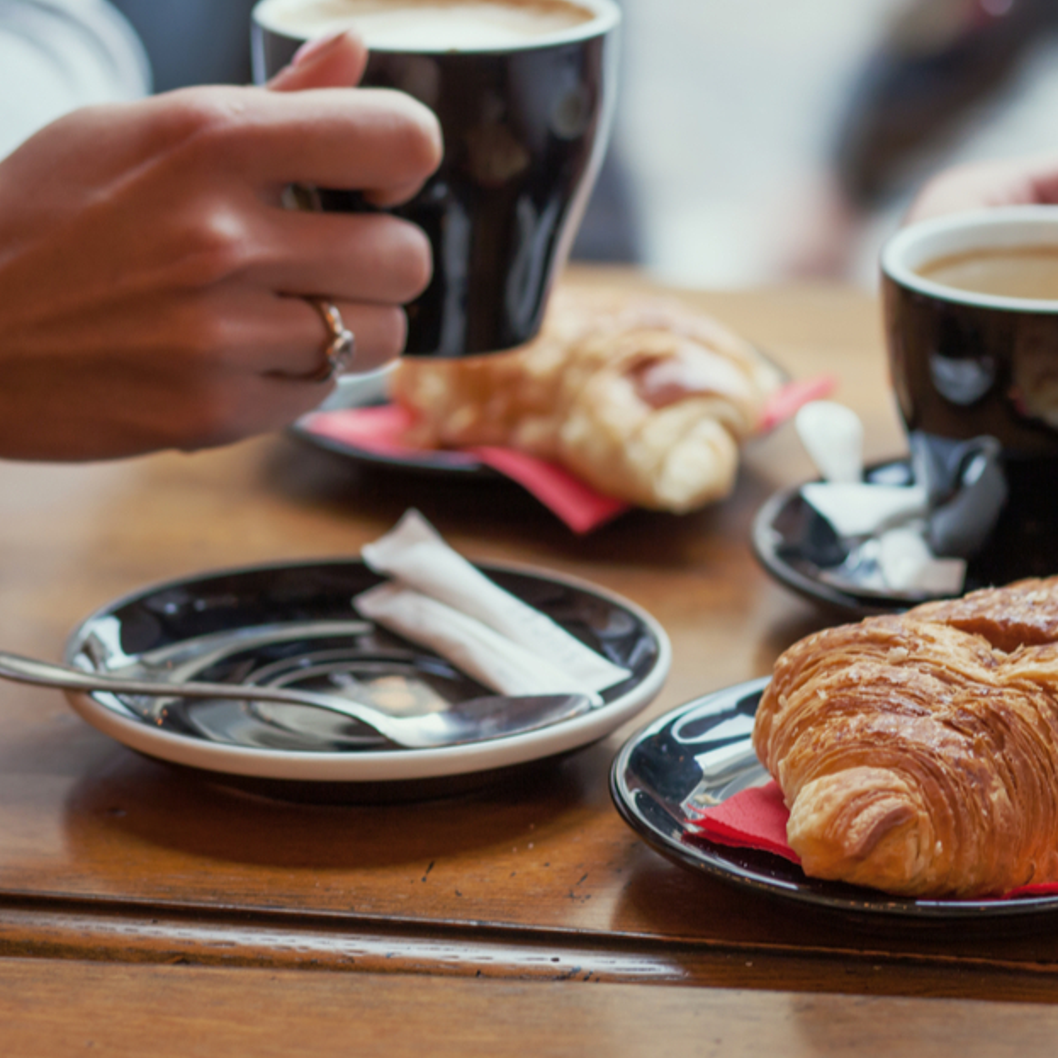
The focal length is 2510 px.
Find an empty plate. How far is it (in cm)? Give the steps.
Position in the image: (333, 663)
Opposite edges: (65, 658), (659, 683)
Size in pixels = √((659 - 65)² + (683 - 658)²) = 595 px
Actual size ≈ 14.9 cm
Depth = focal length · actual size / size in pixels = 2510 · 14.9 / 595 = 62.9 cm
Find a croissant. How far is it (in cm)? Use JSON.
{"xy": [982, 737], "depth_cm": 53.0}
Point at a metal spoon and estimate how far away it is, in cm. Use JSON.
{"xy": [398, 729], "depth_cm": 58.2}
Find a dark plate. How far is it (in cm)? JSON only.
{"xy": [729, 765], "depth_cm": 57.4}
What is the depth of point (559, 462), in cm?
78.0
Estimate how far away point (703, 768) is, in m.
0.571
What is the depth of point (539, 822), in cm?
58.2
